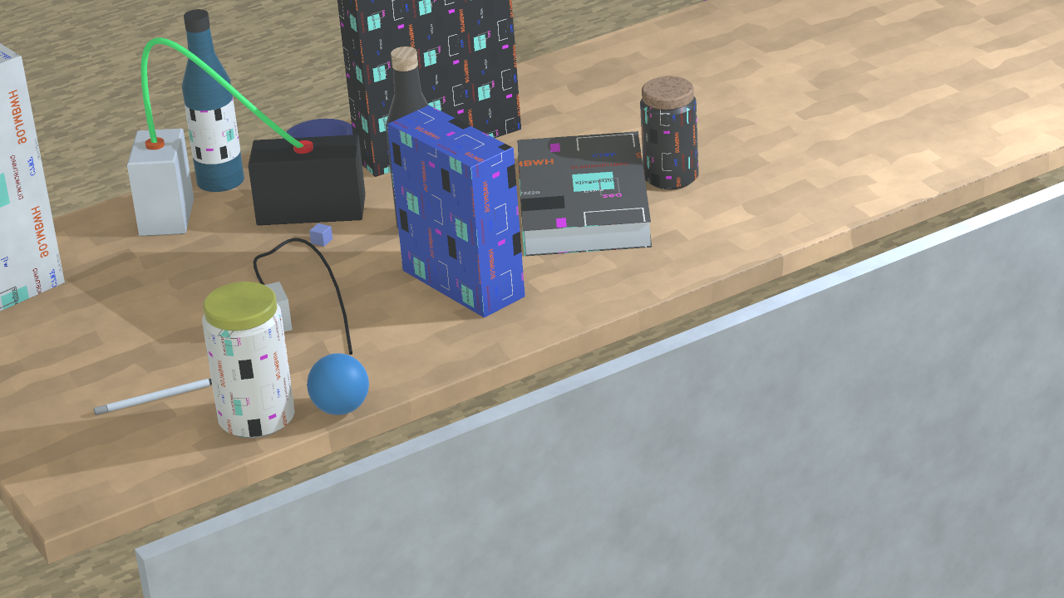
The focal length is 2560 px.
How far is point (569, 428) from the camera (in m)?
2.43
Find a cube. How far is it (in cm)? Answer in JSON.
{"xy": [321, 234], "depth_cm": 305.6}
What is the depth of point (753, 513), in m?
2.62
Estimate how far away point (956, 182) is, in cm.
309.8
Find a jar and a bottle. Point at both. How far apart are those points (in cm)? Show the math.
Jar: at (669, 132), depth: about 307.8 cm
Bottle: at (209, 112), depth: about 313.5 cm
Offset in the image plane: about 56.1 cm
Depth offset = 313.5 - 307.8 = 5.7 cm
Total distance = sqrt(offset in the image plane^2 + depth offset^2) = sqrt(56.1^2 + 5.7^2) = 56.4 cm
